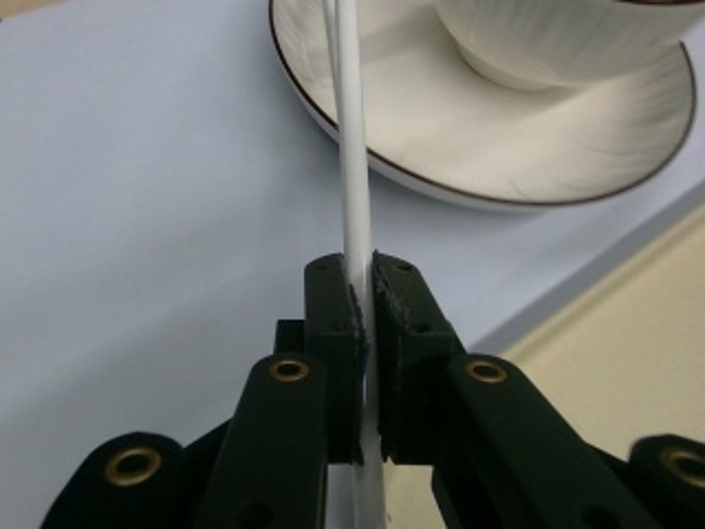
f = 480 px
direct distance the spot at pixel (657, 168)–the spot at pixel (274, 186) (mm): 145
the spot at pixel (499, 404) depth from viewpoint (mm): 64
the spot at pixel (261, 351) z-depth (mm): 164
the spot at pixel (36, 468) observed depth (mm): 137
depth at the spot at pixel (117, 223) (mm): 175
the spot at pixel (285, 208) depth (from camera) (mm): 189
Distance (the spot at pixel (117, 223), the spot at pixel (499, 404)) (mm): 158
